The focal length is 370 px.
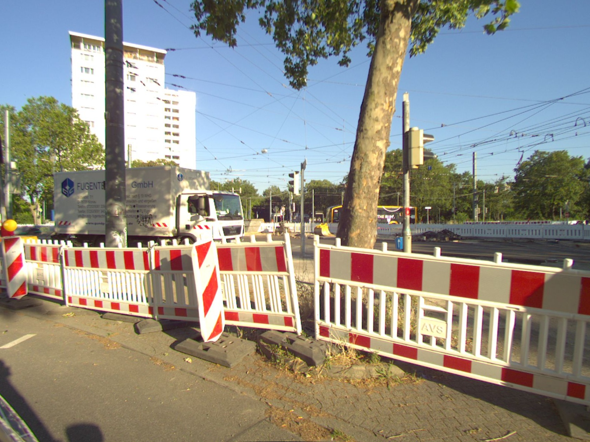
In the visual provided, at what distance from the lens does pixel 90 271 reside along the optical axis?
210 inches

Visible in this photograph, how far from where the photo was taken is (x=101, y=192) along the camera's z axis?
47.1 feet

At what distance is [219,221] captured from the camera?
514 inches

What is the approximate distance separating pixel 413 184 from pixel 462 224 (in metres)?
15.3

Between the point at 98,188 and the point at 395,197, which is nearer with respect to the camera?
the point at 98,188

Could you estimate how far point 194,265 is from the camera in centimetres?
1173

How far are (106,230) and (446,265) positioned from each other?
14325 mm

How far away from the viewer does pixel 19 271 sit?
6.40 meters

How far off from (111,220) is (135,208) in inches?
69.6

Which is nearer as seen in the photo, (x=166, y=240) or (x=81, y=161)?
(x=166, y=240)

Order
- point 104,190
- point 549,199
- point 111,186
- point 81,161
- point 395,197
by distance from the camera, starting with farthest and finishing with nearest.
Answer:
point 395,197, point 549,199, point 81,161, point 104,190, point 111,186

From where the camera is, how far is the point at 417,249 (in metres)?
18.9

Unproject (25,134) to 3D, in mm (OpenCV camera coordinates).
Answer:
(-38021, -11805, 51108)

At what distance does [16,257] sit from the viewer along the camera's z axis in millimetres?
6346

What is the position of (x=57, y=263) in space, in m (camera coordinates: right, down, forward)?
(-3.87, 0.68, 5.91)

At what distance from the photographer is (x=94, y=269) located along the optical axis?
5.28 m

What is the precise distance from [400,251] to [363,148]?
1436cm

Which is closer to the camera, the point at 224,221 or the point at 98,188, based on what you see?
the point at 224,221

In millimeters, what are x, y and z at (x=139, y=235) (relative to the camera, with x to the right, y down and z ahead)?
(-5835, 551, 13717)

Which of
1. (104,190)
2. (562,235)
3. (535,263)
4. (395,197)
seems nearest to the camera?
(535,263)

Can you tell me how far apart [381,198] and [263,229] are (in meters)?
45.1

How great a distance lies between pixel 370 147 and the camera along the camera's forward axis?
4.06m

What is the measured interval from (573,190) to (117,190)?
69259 mm
